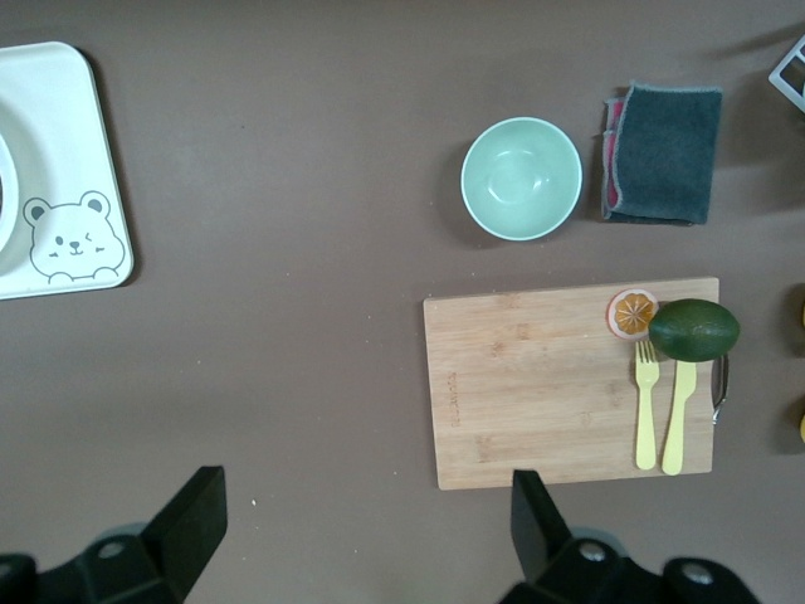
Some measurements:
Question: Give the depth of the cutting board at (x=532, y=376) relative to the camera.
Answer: 56.3 centimetres, roughly.

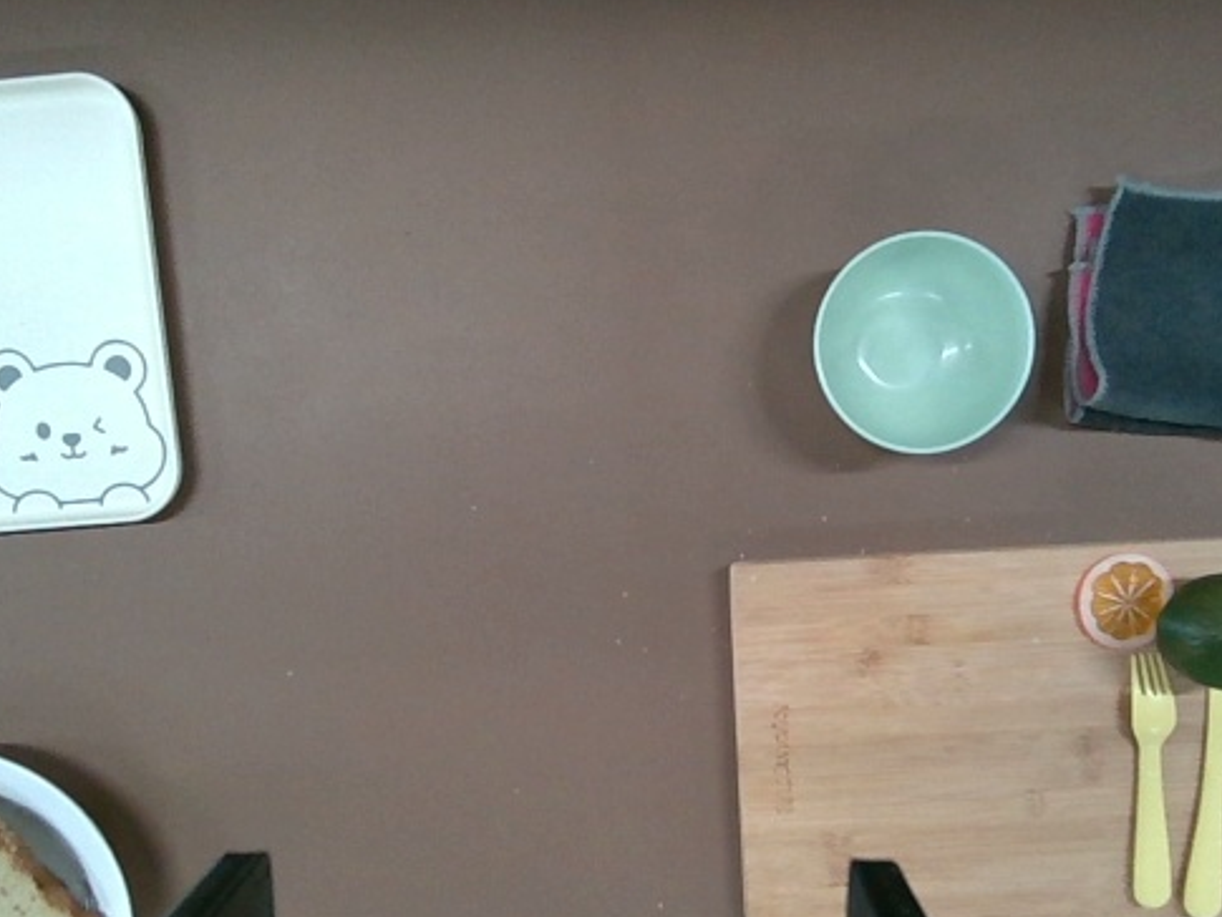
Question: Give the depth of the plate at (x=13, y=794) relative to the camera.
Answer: 59.7 centimetres, roughly.

